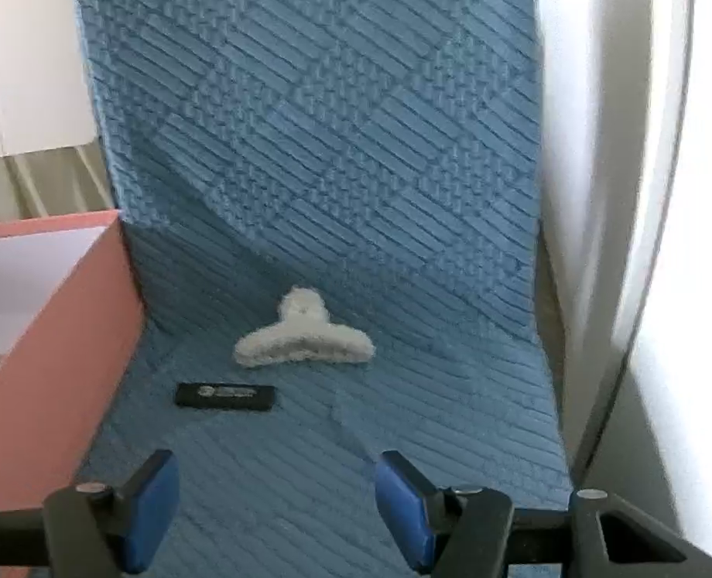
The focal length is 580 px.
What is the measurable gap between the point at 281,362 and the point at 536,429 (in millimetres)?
198

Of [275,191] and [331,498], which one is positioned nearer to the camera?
[331,498]

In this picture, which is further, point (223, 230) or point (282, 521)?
point (223, 230)

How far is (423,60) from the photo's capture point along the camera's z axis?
1.303 feet

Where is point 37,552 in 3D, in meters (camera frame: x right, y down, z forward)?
(-0.050, 0.042, 0.074)

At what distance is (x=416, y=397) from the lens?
0.40m

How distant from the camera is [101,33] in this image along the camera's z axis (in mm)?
385

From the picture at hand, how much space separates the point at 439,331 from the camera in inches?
18.36

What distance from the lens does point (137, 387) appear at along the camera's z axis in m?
0.42

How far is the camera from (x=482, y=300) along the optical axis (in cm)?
46.8

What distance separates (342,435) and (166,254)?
0.21 meters

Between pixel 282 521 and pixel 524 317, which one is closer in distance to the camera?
pixel 282 521

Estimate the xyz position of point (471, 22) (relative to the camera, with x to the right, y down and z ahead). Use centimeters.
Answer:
(8.8, -19.1, 37.7)

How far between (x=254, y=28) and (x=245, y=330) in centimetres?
24.3

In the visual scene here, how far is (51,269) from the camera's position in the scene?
52.5cm

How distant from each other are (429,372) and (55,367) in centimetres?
27.1

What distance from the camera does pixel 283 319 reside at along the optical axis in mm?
440

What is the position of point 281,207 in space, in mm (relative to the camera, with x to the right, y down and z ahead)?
(-59, -66, 456)

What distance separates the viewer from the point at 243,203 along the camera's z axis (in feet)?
1.49

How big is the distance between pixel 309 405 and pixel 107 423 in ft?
0.51

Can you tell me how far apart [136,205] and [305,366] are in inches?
7.43
